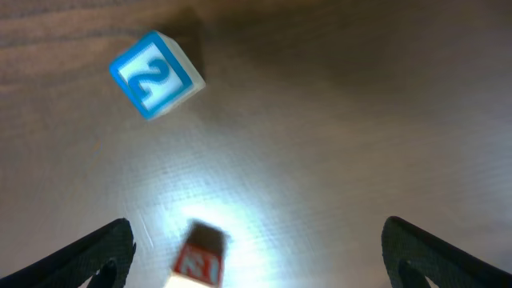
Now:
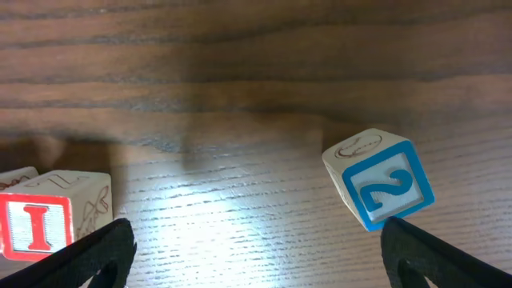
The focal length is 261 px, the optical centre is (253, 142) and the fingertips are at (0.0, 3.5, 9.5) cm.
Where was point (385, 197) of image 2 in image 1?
[151, 85]
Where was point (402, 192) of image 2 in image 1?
[164, 79]
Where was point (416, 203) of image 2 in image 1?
[179, 88]
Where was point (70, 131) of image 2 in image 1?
out of view
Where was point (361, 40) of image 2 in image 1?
out of view
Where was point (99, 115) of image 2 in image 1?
out of view
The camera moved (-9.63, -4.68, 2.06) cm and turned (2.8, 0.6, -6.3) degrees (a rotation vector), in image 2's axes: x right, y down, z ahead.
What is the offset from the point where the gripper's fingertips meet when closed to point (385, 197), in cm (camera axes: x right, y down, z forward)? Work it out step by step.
In image 1: (151, 85)
Lens distortion: small
Without the rotation = (151, 85) rotated by (-2.8, -0.6, 6.3) degrees = (155, 87)
Parallax in x = 155 - 385 = -230 px
Pixels from centre = 155 - 253 = -98 px
Depth = (focal length × move right - pixels from centre × move ahead) / parallax = (261 × (-9.63) - (-98) × 2.06) / (-230) = (-2513.43 - (-201.88)) / (-230) = -2311.55 / (-230) = 10.1 cm
Right of the camera = (x - centre x) × depth / focal length = (385 - 253) × 10.1 / 261 = 5.1 cm
Down from the camera = (y - centre y) × depth / focal length = (197 - 142) × 10.1 / 261 = 2.1 cm
From the fingertips = (right, down, depth) - fingertips = (5.1, 2.1, 10.1) - (0.0, 3.5, 9.5) = (5.1, -1.4, 0.6) cm
Would closing now pinch that exact spot? no
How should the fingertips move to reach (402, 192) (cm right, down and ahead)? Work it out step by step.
In image 1: (164, 79)
Lens distortion: small
Without the rotation = (164, 79) rotated by (-2.8, -0.6, 6.3) degrees = (169, 83)
Parallax in x = 169 - 402 = -233 px
Pixels from centre = 169 - 253 = -84 px
Depth = (focal length × move right - pixels from centre × move ahead) / parallax = (261 × (-9.63) - (-84) × 2.06) / (-233) = (-2513.43 - (-173.04)) / (-233) = -2340.39 / (-233) = 10.0 cm
Right of the camera = (x - centre x) × depth / focal length = (402 - 253) × 10.0 / 261 = 5.7 cm
Down from the camera = (y - centre y) × depth / focal length = (192 - 142) × 10.0 / 261 = 1.9 cm
From the fingertips = (right, down, depth) - fingertips = (5.7, 1.9, 10.0) - (0.0, 3.5, 9.5) = (5.7, -1.6, 0.5) cm
Would closing now pinch that exact spot? no
